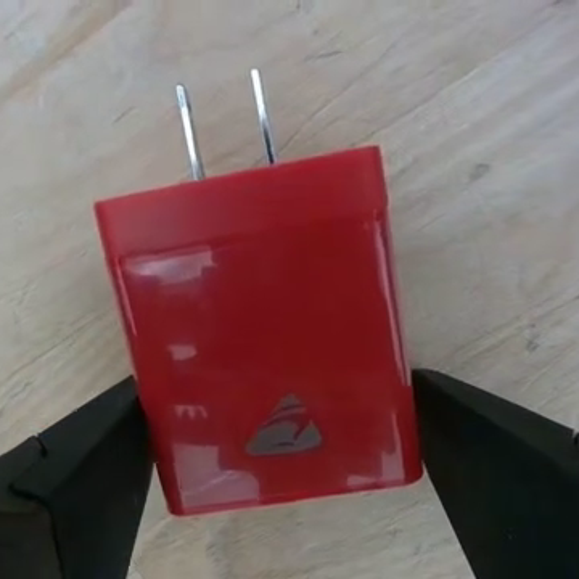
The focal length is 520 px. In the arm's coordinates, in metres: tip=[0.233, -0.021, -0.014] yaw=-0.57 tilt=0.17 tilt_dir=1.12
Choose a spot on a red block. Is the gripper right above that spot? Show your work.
Red block: pixel (264, 336)
Going straight down, the gripper lands at: (284, 385)
Gap right in the picture ~ -0.005 m
Gap up in the picture ~ 0.017 m
Picture right, in the arm's axes = (cos(yaw), sin(yaw)) = (cos(-0.57), sin(-0.57)) = (0.842, -0.540)
Picture up, in the arm's axes = (-sin(yaw), cos(yaw)) = (0.540, 0.842)
Move = gap right * picture right + gap up * picture up = -0.005 * (0.842, -0.540) + 0.017 * (0.540, 0.842) = (0.005, 0.017) m
Goal = tip + move = (0.233, -0.021) + (0.005, 0.017) = (0.238, -0.004) m
Length of the move = sqrt(0.005**2 + 0.017**2) = 0.018 m
Lined up (within 0.02 m)? 0.018 < 0.02, so yes
